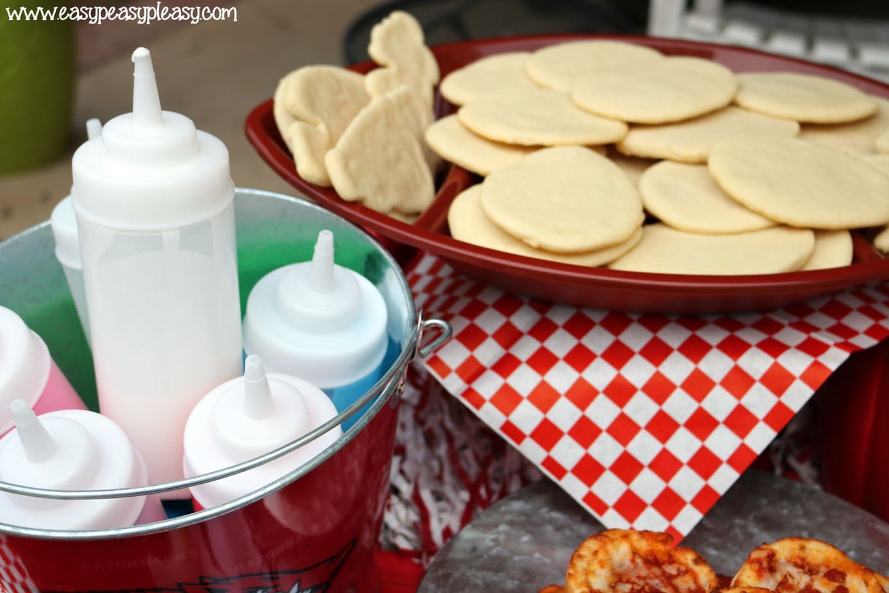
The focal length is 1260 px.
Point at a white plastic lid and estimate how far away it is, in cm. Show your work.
Pixel: (150, 166)
Opposite edges: (74, 157), (230, 175)
Size in the image = sqrt((230 - 74)**2 + (175 - 157)**2) = 157 px
True size ~ 5.6 cm
Depth = focal length * true size / size in the image = 1260 * 5.6 / 157 = 44.9 cm
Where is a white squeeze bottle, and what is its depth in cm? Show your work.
Pixel: (158, 269)
Opposite edges: (143, 48), (168, 496)
Size in the image = sqrt((168 - 143)**2 + (496 - 48)**2) = 449 px
True size ~ 16.6 cm
Depth = focal length * true size / size in the image = 1260 * 16.6 / 449 = 46.6 cm
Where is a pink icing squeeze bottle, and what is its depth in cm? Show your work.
Pixel: (253, 431)
Opposite edges: (185, 474), (318, 389)
Size in the image = sqrt((318 - 185)**2 + (474 - 389)**2) = 158 px
True size ~ 5.9 cm
Depth = focal length * true size / size in the image = 1260 * 5.9 / 158 = 47.1 cm
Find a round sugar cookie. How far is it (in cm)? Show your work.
Pixel: (718, 251)
Opposite edges: (610, 265), (812, 247)
Size in the image = sqrt((812 - 610)**2 + (265 - 247)**2) = 203 px
True size ~ 9.5 cm
Depth = focal length * true size / size in the image = 1260 * 9.5 / 203 = 59.0 cm
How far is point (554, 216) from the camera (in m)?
0.585
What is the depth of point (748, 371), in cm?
59.6
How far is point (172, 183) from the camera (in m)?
0.446
